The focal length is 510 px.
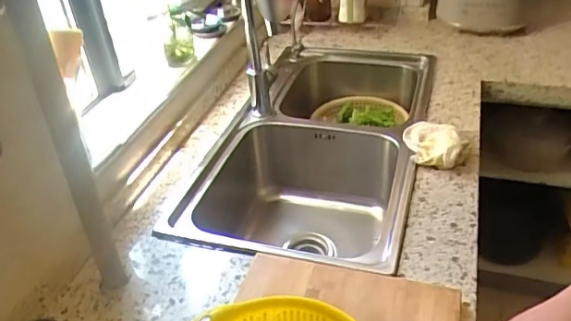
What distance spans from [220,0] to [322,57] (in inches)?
12.86

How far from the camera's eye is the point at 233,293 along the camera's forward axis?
738 millimetres

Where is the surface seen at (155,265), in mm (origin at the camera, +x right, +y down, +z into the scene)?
(-201, 162, 794)

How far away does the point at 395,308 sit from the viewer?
0.678m

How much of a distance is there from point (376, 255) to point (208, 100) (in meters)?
0.547

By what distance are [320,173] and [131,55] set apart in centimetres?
48.5

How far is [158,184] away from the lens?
0.946 meters

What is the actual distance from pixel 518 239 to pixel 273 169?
2.675ft

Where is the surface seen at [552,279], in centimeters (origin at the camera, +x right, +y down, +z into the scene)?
(83.1, 36.9, 159.6)

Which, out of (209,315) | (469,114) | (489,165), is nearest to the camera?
(209,315)

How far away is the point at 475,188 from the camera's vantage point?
2.902 feet

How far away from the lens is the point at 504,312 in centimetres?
157.2

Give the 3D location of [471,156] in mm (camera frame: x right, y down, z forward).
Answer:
(339, -8, 935)

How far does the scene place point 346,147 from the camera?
110.3cm

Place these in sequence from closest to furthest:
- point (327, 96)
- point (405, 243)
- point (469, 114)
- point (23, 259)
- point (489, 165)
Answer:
point (23, 259) → point (405, 243) → point (469, 114) → point (489, 165) → point (327, 96)

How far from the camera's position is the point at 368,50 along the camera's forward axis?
1.370m

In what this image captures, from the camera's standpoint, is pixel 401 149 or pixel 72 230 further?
pixel 401 149

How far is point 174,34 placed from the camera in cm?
104.3

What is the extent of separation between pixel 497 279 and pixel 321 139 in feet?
2.772

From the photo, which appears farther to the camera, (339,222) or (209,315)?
(339,222)

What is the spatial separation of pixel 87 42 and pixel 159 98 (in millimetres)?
213

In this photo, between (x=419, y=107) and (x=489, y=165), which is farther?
(x=489, y=165)

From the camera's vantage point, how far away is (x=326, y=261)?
77.0cm
